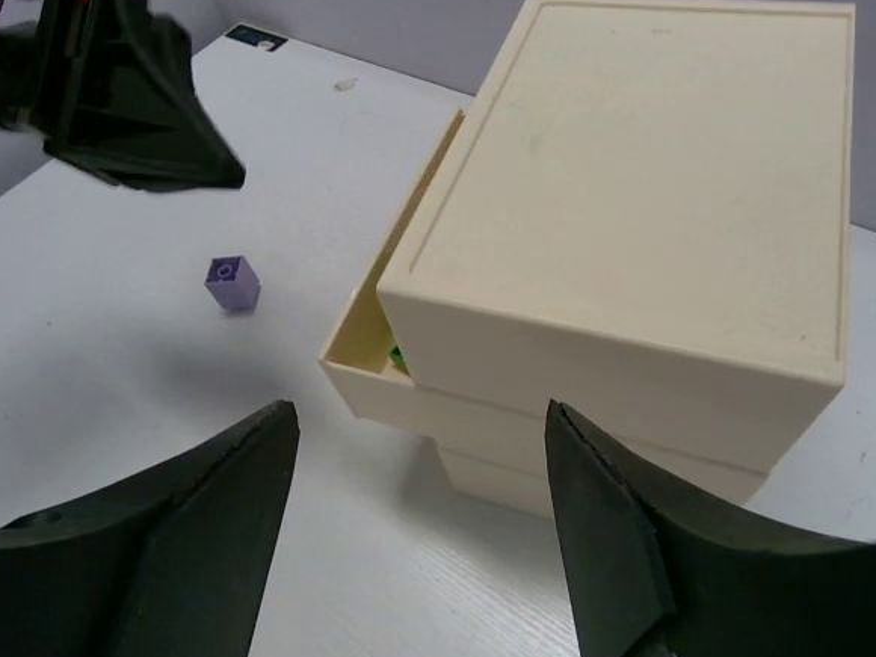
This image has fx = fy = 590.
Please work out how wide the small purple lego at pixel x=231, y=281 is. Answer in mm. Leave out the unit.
48
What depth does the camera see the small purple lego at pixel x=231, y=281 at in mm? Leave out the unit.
531
